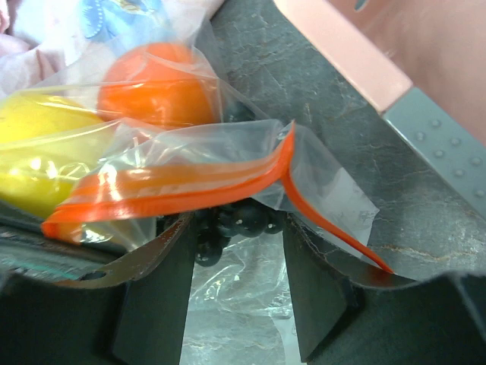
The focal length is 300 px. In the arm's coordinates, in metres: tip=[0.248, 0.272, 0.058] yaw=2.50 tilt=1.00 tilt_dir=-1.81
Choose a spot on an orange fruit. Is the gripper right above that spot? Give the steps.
Orange fruit: at (157, 90)
Going straight down, the gripper lands at: (242, 216)
Gap right in the picture ≈ -0.038 m
Gap up in the picture ≈ 0.065 m
Picture right, in the arm's axes = (cos(yaw), sin(yaw)) = (cos(2.50), sin(2.50)) = (-0.801, 0.598)
Picture up, in the arm's axes = (-sin(yaw), cos(yaw)) = (-0.598, -0.801)
Move = gap right × picture right + gap up × picture up = -0.038 × (-0.801, 0.598) + 0.065 × (-0.598, -0.801) = (-0.008, -0.075) m
New position = tip + move = (0.248, 0.272) + (-0.008, -0.075) = (0.240, 0.197) m
Distance to move = √((-0.008)² + (-0.075)²) = 0.075 m
Lined up (within 0.02 m)? 0.075 ≥ 0.02, so no
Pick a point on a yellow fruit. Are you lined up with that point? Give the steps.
Yellow fruit: at (41, 167)
Going straight down, the gripper lands at: (242, 216)
Gap right in the picture ≈ -0.062 m
Gap up in the picture ≈ 0.024 m
Picture right, in the arm's axes = (cos(yaw), sin(yaw)) = (cos(2.50), sin(2.50)) = (-0.801, 0.598)
Picture up, in the arm's axes = (-sin(yaw), cos(yaw)) = (-0.598, -0.801)
Move = gap right × picture right + gap up × picture up = -0.062 × (-0.801, 0.598) + 0.024 × (-0.598, -0.801) = (0.035, -0.056) m
New position = tip + move = (0.248, 0.272) + (0.035, -0.056) = (0.283, 0.216) m
Distance to move = √(0.035² + (-0.056)²) = 0.066 m
Lined up (within 0.02 m)? 0.066 ≥ 0.02, so no
